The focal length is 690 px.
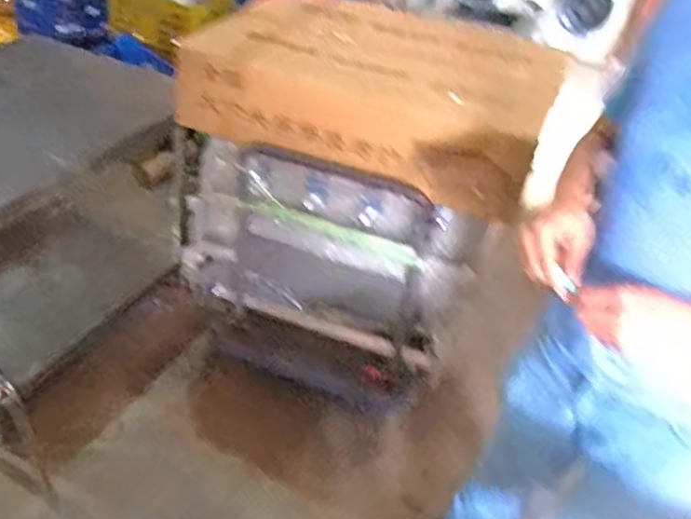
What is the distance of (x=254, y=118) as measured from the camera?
1727 mm

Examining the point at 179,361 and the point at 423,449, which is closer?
the point at 423,449

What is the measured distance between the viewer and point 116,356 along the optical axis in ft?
6.620

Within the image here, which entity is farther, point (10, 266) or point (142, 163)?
point (142, 163)

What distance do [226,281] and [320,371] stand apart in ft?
1.252

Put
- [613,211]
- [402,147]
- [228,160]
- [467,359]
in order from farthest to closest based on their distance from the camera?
[467,359], [228,160], [402,147], [613,211]

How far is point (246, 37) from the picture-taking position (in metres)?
1.788

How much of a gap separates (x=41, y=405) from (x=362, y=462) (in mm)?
915

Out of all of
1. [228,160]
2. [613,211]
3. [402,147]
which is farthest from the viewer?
[228,160]

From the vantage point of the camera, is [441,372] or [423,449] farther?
[441,372]

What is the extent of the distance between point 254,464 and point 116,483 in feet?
1.187

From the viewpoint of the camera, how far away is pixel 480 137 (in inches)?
60.18

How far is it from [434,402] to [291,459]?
40.3 cm

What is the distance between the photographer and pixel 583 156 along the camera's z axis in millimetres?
1070

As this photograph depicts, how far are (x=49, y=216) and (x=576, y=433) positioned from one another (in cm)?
160.1

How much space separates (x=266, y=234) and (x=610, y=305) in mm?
1171

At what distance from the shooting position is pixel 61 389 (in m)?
1.924

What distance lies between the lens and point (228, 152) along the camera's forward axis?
1768mm

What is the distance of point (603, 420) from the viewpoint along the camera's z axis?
1053mm

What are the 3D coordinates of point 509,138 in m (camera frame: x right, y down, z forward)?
(0.343, -0.254, 1.504)

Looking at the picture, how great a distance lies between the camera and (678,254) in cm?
90.0

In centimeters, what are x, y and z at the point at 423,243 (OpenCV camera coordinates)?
(18.1, -3.7, 165.4)

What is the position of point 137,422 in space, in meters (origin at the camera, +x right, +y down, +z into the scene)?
(-0.586, 0.459, 1.884)
